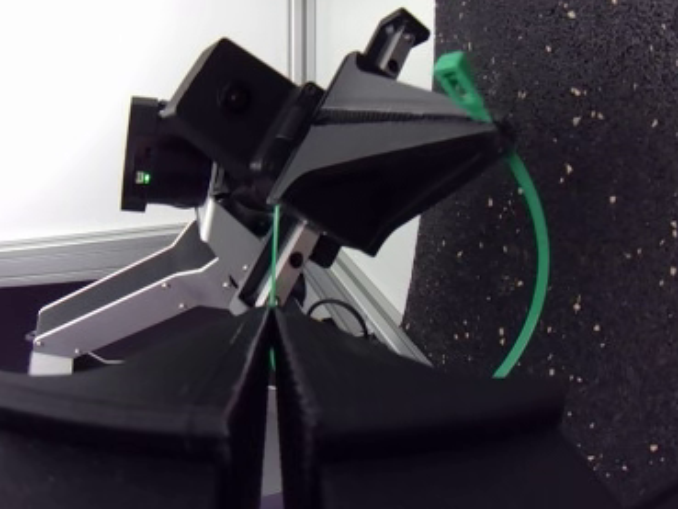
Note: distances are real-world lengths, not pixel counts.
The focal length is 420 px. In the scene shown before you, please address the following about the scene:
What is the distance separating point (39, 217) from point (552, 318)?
77.2cm

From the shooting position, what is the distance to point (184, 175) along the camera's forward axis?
21.8 cm

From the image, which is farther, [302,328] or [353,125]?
[353,125]

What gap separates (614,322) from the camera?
22.2cm

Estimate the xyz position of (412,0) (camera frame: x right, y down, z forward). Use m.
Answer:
(0.085, -0.256, 0.370)

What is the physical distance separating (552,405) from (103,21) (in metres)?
0.721

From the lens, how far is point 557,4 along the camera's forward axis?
0.689ft

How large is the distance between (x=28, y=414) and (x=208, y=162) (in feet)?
0.678

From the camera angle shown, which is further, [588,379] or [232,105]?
[588,379]

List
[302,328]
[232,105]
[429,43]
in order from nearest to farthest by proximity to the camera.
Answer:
1. [302,328]
2. [232,105]
3. [429,43]

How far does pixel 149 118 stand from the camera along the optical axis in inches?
7.91

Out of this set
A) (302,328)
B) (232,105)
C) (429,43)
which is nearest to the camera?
(302,328)

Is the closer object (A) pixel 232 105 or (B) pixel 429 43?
(A) pixel 232 105

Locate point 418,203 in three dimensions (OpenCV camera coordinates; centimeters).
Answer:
(2.7, -1.7, 14.2)

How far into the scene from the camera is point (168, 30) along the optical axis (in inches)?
22.09

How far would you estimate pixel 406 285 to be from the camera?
48.8 cm

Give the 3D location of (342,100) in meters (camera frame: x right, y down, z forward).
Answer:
(0.002, -0.056, 0.145)

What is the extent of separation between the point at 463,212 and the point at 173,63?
52.3 cm

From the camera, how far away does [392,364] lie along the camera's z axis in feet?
0.208

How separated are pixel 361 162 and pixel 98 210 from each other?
0.680 metres

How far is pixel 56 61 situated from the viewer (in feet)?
1.654

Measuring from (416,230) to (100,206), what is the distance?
0.544 m

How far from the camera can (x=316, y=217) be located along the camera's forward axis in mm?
154
